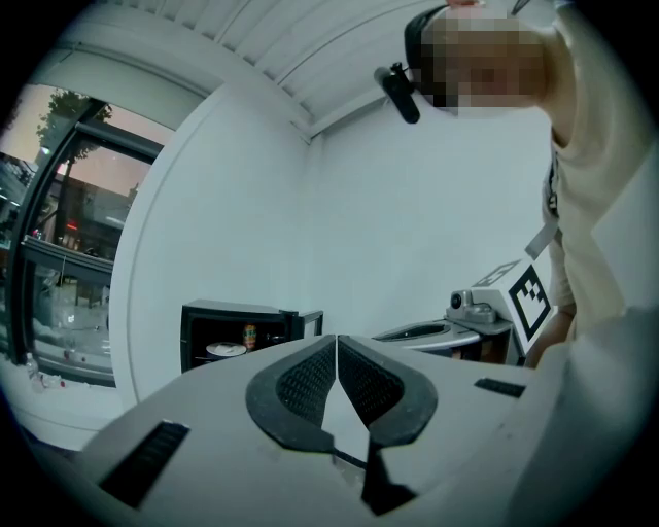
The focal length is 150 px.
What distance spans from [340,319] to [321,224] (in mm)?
673

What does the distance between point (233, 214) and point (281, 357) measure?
0.964 m

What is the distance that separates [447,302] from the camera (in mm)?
632

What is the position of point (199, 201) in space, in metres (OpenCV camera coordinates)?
(-0.712, -0.324, 0.649)

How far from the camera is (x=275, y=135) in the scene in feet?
3.470

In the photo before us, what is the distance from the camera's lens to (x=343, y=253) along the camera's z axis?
0.981 metres

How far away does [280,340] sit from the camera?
53.9cm

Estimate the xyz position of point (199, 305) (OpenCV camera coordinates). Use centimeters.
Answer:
(-45.2, 14.9, 42.2)

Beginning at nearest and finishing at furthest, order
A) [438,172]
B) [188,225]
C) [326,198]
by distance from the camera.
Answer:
1. [188,225]
2. [438,172]
3. [326,198]

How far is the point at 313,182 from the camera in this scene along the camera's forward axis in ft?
4.022

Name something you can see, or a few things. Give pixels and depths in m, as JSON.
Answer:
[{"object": "can", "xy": [250, 336], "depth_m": 0.577}]

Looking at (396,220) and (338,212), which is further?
(338,212)

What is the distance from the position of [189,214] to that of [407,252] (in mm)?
1161

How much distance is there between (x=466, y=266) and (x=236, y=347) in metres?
1.083

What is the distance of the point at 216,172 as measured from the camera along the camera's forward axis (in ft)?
2.356

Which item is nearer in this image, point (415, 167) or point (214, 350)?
point (214, 350)

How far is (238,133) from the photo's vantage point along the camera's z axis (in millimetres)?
809

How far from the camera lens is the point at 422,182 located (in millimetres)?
798
